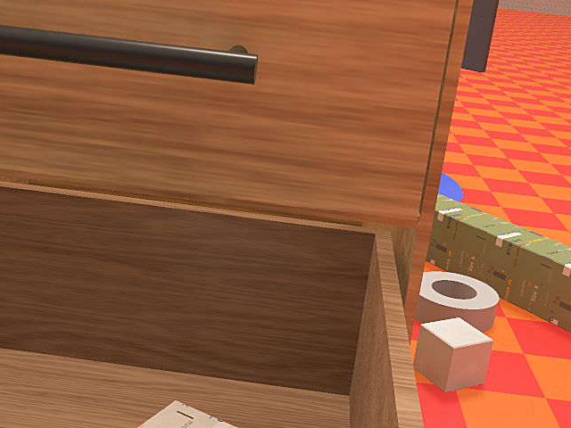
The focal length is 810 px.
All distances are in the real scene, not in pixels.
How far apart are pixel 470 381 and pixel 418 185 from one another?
0.641ft

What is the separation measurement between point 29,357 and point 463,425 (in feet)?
0.80

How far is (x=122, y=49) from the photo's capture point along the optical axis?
11.54 inches

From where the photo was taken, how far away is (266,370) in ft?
1.47

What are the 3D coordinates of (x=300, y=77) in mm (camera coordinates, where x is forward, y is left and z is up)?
(327, -6, 55)

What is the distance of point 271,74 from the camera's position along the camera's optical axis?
12.90 inches

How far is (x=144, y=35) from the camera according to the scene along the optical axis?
0.33m

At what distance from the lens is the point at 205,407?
42.3cm

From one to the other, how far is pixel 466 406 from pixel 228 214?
18.0 cm

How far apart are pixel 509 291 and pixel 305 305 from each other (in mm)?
240

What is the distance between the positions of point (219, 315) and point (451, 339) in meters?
0.14

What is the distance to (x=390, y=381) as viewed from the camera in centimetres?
28.8

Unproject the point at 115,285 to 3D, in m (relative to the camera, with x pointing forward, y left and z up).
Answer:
(0.437, 0.092, -0.039)

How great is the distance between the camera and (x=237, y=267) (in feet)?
1.41

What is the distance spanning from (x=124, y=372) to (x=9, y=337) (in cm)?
6.9

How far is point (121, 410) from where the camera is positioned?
41.1cm

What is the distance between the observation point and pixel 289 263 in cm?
42.7

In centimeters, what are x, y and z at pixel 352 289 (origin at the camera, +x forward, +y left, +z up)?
(42.9, -3.5, -4.0)
